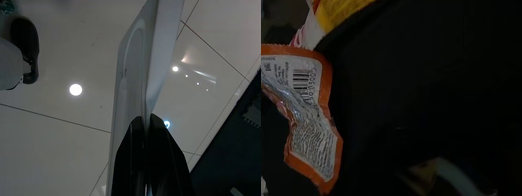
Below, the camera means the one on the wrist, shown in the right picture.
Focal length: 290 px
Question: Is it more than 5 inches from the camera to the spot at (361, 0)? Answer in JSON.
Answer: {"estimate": true}

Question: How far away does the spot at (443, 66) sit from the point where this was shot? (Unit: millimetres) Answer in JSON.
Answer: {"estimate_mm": 99}

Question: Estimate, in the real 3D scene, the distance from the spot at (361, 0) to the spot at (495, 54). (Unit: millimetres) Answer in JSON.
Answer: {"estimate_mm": 103}

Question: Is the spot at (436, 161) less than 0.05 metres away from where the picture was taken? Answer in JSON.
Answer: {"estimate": false}

